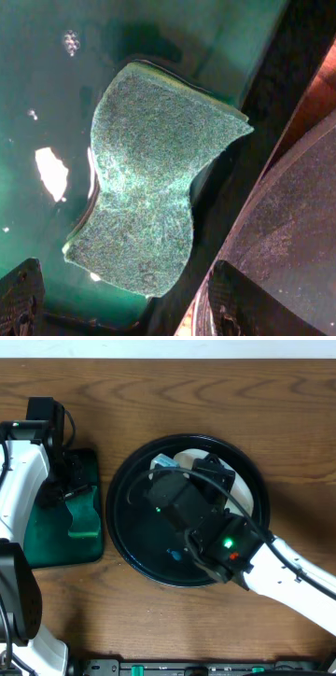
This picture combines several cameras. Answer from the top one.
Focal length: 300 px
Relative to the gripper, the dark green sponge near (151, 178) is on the right.
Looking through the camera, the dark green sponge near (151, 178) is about 15.2cm away.
